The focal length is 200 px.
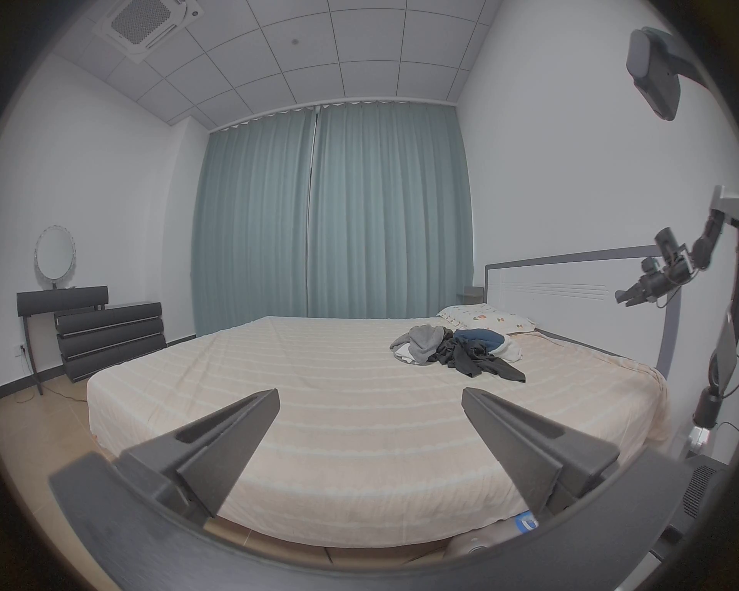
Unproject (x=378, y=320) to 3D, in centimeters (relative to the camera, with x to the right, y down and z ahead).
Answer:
(8.7, 20.2, 161.5)

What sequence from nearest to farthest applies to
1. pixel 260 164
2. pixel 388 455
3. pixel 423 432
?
pixel 388 455 → pixel 423 432 → pixel 260 164

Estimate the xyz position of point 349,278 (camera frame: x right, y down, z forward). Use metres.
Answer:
(-0.181, -0.167, 1.949)

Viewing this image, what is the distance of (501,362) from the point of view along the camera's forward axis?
2.049 feet

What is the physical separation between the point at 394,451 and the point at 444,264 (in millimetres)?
1875

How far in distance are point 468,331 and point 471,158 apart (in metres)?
1.919

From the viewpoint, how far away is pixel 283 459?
27.8 centimetres

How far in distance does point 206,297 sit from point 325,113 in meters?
2.635

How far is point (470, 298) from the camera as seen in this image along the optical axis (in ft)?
5.891

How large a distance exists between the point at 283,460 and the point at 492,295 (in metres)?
1.738

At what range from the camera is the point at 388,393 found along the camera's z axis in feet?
1.717

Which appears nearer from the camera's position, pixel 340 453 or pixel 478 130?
pixel 340 453

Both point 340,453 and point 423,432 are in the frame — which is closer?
point 340,453

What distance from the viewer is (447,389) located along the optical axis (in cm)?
52.6

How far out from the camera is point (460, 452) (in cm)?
29.1

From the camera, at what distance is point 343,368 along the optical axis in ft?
2.258

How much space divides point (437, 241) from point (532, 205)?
98.5 centimetres

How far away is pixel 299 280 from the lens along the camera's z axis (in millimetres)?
1961

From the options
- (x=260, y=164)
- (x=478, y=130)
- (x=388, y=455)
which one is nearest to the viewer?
(x=388, y=455)

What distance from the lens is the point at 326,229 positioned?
1927 millimetres

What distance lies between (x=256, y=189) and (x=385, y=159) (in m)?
1.464

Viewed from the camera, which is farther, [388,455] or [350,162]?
[350,162]

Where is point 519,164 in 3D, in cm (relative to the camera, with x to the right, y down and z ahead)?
(105.9, -91.7, 103.5)
